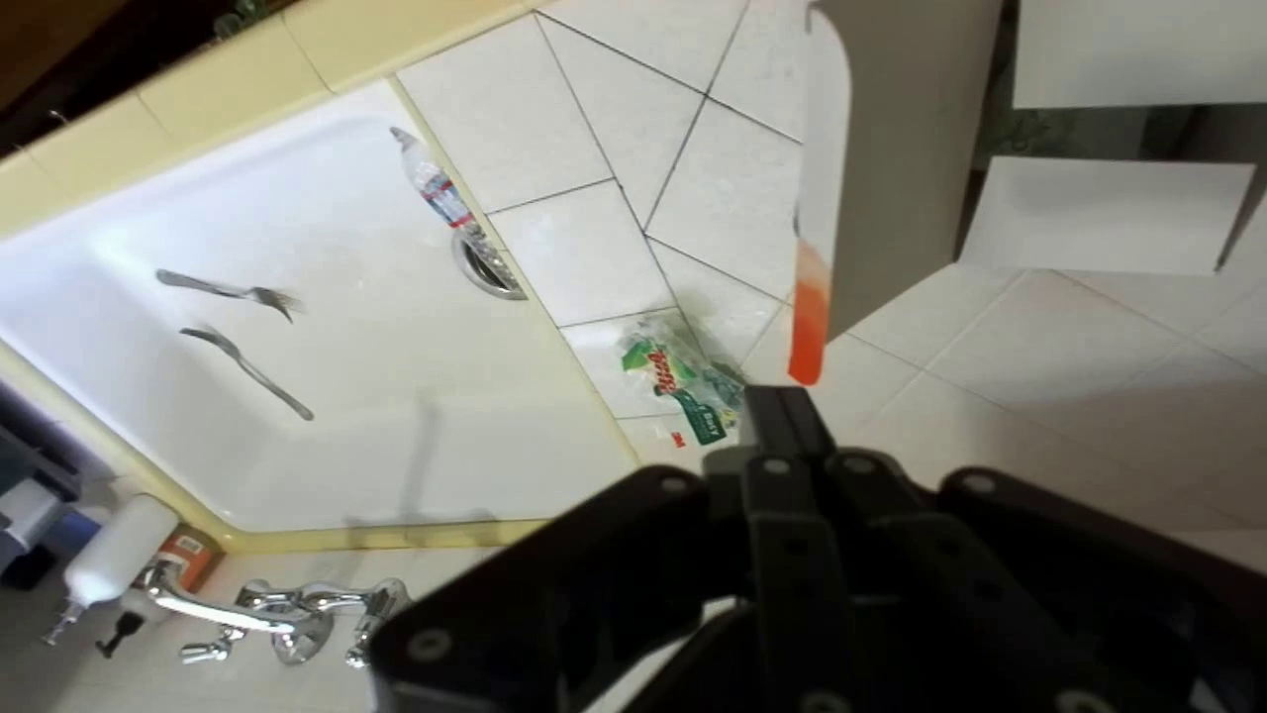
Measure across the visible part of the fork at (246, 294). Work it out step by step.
True size ≈ 19.7 cm
Opposite edges: (159, 268), (300, 311)
Apparent size = √((300 - 159)² + (311 - 268)²) = 147 px
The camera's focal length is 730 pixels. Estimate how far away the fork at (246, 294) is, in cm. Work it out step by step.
Distance from the camera = focal length × true size / apparent size = 730 × 19.7 / 147 = 97.8 cm
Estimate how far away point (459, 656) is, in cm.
8.4
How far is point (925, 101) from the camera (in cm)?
21.7
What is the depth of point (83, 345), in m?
0.933
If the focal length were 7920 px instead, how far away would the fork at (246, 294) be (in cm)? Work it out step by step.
Distance from the camera = focal length × true size / apparent size = 7920 × 19.7 / 147 = 1061.4 cm
